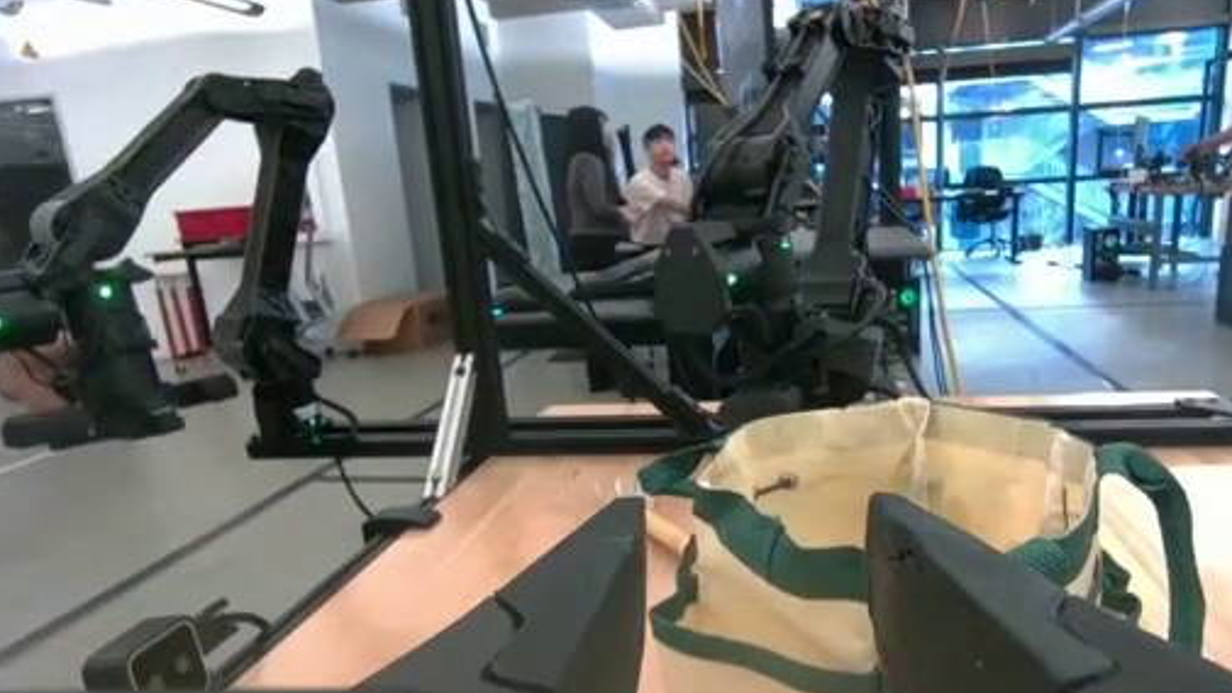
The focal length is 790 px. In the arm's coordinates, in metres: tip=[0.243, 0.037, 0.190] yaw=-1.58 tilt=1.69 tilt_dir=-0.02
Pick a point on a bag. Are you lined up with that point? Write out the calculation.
Bag: pixel (767, 613)
Where the gripper would land if it went straight down: below the image
Gap right in the image ~ 0.012 m
Gap up in the image ~ 0.129 m
Image right, in the arm's axes = (cos(yaw), sin(yaw)) = (cos(-1.58), sin(-1.58)) = (-0.009, -1.000)
Image up, in the arm's axes = (-sin(yaw), cos(yaw)) = (1.000, -0.009)
Move = gap right * image right + gap up * image up = 0.012 * (-0.009, -1.000) + 0.129 * (1.000, -0.009) = (0.129, -0.013) m
New position = tip + move = (0.243, 0.037) + (0.129, -0.013) = (0.372, 0.024) m
Distance to move = sqrt(0.129**2 + (-0.013)**2) = 0.130 m
Lined up (within 0.02 m)? 0.130 >= 0.02, so no
